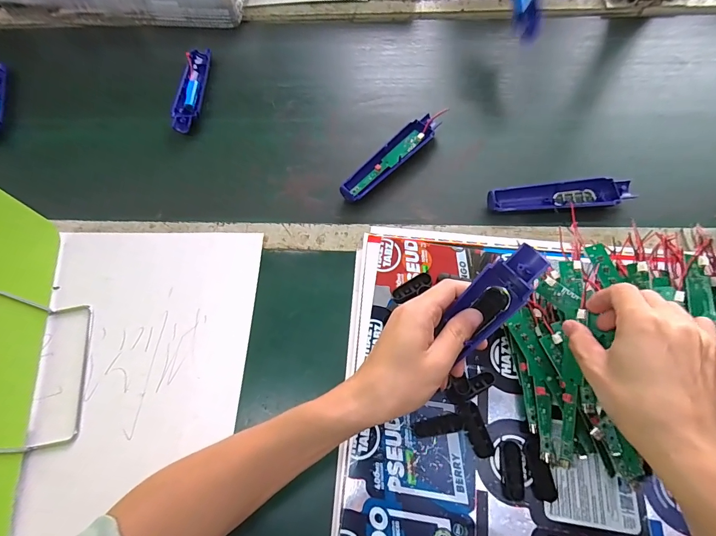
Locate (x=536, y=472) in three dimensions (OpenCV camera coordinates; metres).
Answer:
(0.159, 0.183, 0.327)

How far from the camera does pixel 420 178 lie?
487 mm

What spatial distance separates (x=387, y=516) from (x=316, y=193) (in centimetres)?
36.7

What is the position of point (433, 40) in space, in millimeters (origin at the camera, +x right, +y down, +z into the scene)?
(124, -373, 605)

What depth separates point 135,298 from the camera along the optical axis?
431 mm

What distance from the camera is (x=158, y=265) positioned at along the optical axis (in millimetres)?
449

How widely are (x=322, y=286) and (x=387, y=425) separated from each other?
0.537ft

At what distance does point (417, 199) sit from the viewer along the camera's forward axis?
18.79 inches

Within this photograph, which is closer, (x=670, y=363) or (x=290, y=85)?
(x=670, y=363)

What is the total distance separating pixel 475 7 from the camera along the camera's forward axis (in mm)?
622

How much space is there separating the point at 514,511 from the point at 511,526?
0.01 metres

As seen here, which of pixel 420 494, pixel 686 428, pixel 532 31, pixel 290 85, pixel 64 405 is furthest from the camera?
pixel 290 85

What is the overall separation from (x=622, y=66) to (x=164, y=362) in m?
0.78

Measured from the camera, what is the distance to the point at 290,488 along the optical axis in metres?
0.35

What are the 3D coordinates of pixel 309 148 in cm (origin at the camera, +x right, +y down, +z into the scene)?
(-6.9, -16.9, 52.1)

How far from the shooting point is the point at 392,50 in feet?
1.98

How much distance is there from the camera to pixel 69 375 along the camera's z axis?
0.40 m

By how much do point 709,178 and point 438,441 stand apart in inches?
19.43

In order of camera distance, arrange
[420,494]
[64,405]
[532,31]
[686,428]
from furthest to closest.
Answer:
[532,31] → [64,405] → [420,494] → [686,428]

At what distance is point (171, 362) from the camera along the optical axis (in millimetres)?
399

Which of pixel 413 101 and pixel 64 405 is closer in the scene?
pixel 64 405

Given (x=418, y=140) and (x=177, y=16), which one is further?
(x=177, y=16)

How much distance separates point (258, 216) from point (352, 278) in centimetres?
15.6
